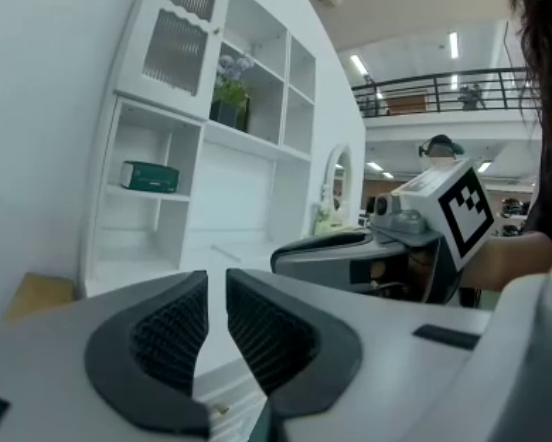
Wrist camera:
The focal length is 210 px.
Next: the point at [300, 51] or the point at [408, 142], which is closer to the camera?
the point at [300, 51]
Pick the farther one: the point at [292, 106] or the point at [231, 29].
the point at [292, 106]
Between the point at [292, 106] and the point at [262, 204], what's the distance? Round it. Spell it out.
sixty-one centimetres
Say the depth of the point at [92, 268]. Round it. Spell it out.
forty-four centimetres
Quick one: depth of the point at [262, 204]? Round it. Spell it out.
one hundred thirty centimetres
At what distance from the camera does the point at [222, 230] appear? Round it. Spell it out.
one hundred nine centimetres
